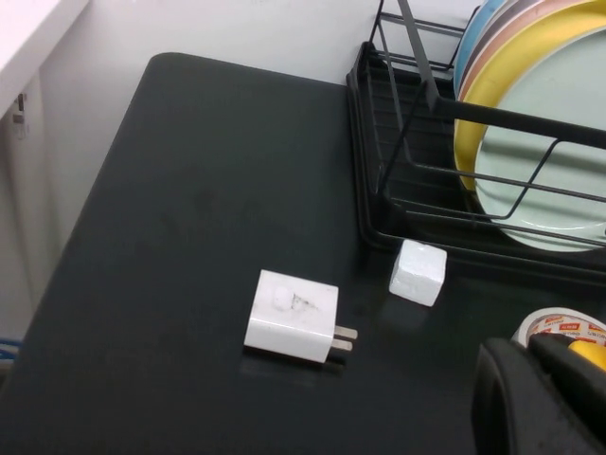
Q: Point to a tape roll.
A: [559, 328]
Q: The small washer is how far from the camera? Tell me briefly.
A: No small washer in view, so I can't say.
Q: Locate the charger with one point.
A: [292, 316]
